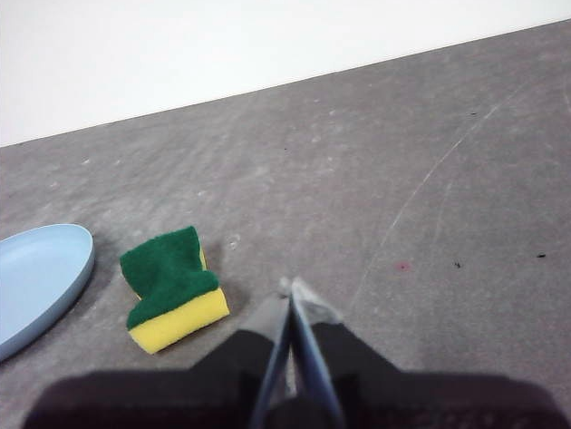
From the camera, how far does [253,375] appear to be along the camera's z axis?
0.232 feet

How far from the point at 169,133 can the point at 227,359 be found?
2.217 ft

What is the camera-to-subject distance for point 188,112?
79.3 cm

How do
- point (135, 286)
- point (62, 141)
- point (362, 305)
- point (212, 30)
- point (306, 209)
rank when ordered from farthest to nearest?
point (62, 141), point (212, 30), point (306, 209), point (135, 286), point (362, 305)

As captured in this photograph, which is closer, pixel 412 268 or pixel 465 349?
pixel 465 349

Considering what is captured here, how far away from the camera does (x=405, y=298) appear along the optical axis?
0.276 m

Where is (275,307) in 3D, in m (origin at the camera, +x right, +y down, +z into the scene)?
(-0.003, 0.025, 0.108)

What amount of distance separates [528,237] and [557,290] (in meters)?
0.052

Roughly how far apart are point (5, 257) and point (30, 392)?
21.9cm

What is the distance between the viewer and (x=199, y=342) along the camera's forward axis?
0.294 meters

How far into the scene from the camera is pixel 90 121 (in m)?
0.886

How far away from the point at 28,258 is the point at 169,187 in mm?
173

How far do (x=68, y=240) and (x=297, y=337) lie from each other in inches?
16.27

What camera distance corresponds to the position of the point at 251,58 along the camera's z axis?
757 millimetres

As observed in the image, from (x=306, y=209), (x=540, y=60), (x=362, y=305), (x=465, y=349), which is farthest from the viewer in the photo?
(x=540, y=60)

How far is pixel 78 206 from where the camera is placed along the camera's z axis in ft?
1.822

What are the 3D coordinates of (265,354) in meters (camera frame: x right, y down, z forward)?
(-0.004, 0.029, 0.085)

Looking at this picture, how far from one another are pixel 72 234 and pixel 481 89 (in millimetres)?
515

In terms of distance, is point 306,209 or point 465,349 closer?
point 465,349

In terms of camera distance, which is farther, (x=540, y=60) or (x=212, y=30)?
(x=212, y=30)

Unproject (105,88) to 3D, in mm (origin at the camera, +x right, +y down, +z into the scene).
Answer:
(-363, -255, 835)

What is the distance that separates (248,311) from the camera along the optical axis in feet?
1.005

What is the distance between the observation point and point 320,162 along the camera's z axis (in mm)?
471
